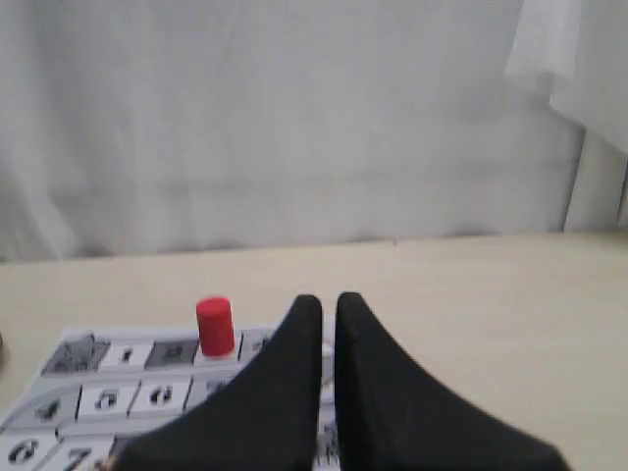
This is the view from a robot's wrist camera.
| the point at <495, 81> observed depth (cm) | 67.6 |
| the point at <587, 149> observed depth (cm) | 71.7 |
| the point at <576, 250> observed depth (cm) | 70.2 |
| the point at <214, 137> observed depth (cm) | 68.3 |
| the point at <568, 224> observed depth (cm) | 76.2 |
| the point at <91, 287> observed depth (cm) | 64.3 |
